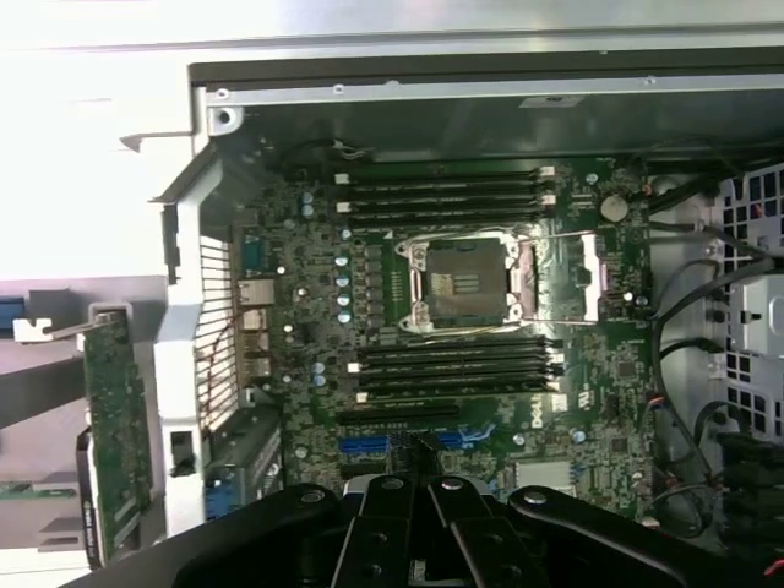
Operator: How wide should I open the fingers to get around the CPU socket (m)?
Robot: Roughly 0.093m
